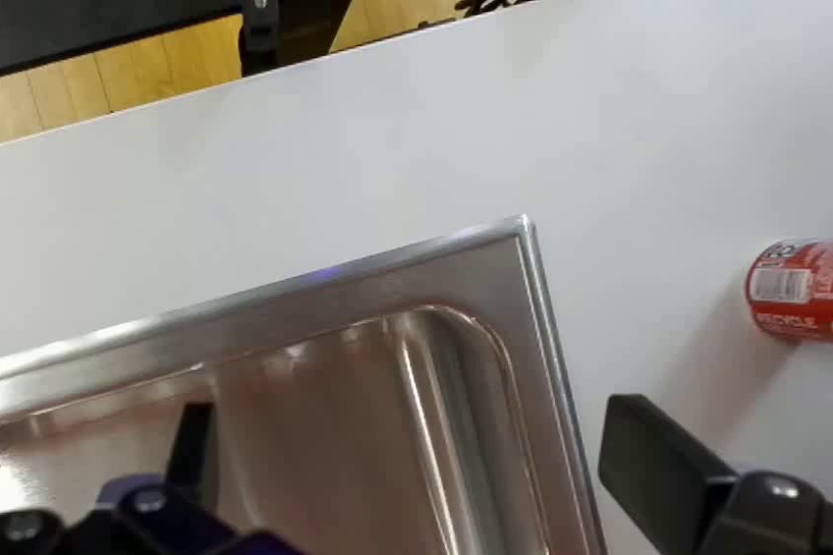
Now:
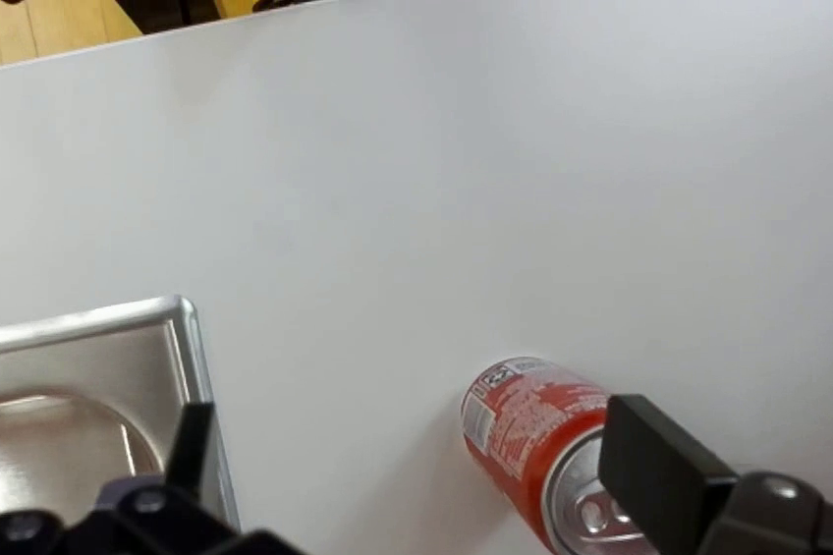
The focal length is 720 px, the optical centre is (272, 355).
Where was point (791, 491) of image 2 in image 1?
on the gripper
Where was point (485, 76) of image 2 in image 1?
[746, 22]
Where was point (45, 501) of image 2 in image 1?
[410, 398]
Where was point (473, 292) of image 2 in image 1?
[746, 190]
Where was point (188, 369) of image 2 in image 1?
[529, 273]
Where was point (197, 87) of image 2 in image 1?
[528, 48]
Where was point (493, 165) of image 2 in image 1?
[756, 90]
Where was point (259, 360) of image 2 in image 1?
[583, 261]
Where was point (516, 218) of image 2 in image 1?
[775, 130]
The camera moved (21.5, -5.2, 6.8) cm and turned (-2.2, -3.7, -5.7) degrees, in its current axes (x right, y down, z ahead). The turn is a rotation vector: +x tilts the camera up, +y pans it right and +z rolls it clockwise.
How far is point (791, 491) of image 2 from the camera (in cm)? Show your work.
Match in image 1: it moves with the camera, so can't triangulate
Depth ≈ 11.5 cm
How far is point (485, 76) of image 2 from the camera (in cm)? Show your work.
Match in image 1: (746, 22)
Lens distortion: small
Corrected for the turn = (746, 22) rotated by (2.2, 3.7, 5.7) degrees = (860, 25)
Shift in x = 860 - 485 = 375 px
Pixels from centre = 860 - 272 = 588 px
Depth = (focal length × move right - pixels from centre × move ahead) / shift = (720 × 21.5 - 588 × 6.8) / 375 = (15480 - 3998.4) / 375 = 11481.6 / 375 = 30.6 cm
